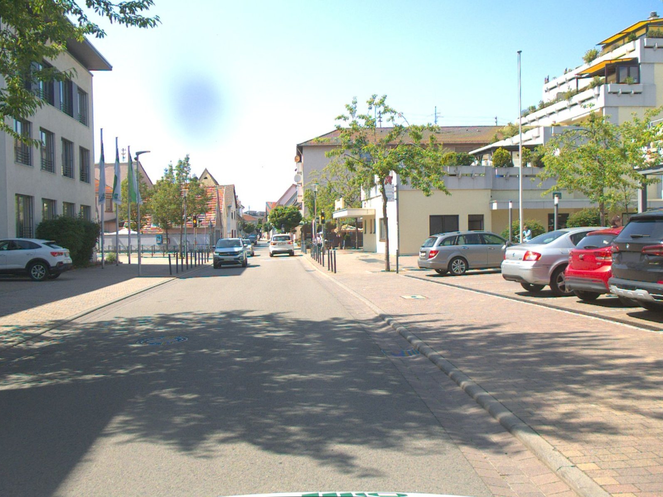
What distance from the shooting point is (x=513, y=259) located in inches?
618

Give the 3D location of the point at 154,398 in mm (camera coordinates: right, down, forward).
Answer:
(-1642, 1331, 6197)

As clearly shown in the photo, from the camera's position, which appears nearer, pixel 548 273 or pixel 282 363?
pixel 282 363

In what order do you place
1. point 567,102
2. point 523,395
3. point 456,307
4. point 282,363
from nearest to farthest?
point 523,395 < point 282,363 < point 456,307 < point 567,102

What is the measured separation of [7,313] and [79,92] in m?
30.0

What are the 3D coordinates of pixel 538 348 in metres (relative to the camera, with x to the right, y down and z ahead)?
(2.59, 1.20, 8.46)

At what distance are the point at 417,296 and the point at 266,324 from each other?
5.20 meters

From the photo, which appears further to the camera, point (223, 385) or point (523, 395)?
point (223, 385)

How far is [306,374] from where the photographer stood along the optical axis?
7356mm

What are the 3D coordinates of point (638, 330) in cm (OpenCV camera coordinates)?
(428, 109, 942)

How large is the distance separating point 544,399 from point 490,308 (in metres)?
6.64

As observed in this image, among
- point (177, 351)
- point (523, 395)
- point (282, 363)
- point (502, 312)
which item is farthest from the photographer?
point (502, 312)

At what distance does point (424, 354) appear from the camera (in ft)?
28.8

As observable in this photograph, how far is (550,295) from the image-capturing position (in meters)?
14.5

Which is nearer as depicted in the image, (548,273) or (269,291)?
(548,273)

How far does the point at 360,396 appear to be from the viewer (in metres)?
6.38

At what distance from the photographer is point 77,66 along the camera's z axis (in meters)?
11.4

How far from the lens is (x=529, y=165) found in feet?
143

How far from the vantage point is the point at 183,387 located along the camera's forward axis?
6626 mm

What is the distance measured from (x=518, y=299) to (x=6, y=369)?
9858 mm

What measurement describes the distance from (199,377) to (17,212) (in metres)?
24.7

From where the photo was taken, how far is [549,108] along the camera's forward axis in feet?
174

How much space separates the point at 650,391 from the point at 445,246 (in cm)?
1713
